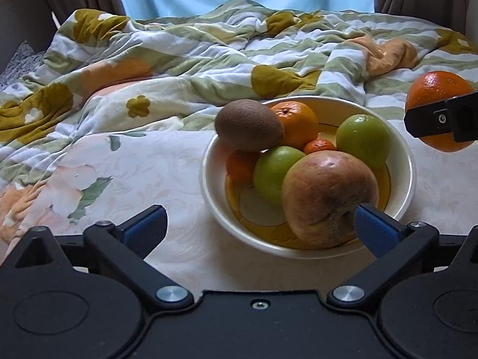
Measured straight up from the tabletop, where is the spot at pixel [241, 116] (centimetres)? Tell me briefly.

It's 7.3 centimetres up.

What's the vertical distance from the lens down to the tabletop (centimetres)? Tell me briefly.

It's 22.0 centimetres up.

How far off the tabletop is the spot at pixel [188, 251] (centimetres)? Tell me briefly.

Its height is 0.0 centimetres.

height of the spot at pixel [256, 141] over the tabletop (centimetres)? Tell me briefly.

Its height is 5.8 centimetres.

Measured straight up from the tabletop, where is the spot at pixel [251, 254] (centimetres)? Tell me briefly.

It's 0.0 centimetres up.

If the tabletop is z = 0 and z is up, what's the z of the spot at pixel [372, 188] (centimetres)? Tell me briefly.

It's 6.3 centimetres up.

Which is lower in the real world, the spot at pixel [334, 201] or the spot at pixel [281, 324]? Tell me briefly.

The spot at pixel [334, 201] is lower.

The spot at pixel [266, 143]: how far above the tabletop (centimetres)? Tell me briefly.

Its height is 5.5 centimetres.

